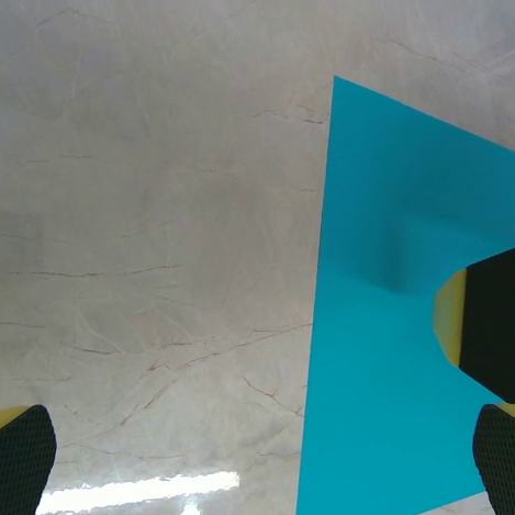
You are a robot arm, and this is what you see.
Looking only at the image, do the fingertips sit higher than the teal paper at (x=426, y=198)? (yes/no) no
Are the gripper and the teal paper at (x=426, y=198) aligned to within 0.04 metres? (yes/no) no
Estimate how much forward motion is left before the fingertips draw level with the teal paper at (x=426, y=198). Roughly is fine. 0.13 metres
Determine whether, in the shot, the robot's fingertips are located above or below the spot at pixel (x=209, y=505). above
